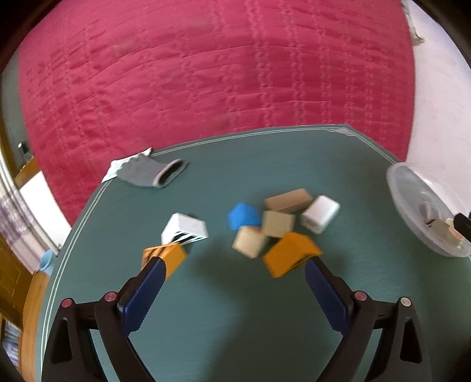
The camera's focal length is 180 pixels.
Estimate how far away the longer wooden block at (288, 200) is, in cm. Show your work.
Actual span ≈ 3.0 cm
Endpoints: (286, 192), (292, 213)
Span in the image = √((292 - 286)² + (213 - 192)²) = 22 px
Depth = focal length · actual span / span in the image = 180 · 3.0 / 22 = 24.5 cm
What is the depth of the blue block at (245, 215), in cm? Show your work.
Actual span ≈ 4.1 cm
Endpoints: (228, 218), (259, 213)
Span in the image = √((259 - 228)² + (218 - 213)²) = 31 px
Depth = focal length · actual span / span in the image = 180 · 4.1 / 31 = 23.8 cm
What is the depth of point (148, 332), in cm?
13.3
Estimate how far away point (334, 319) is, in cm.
6.3
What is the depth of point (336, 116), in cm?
49.0
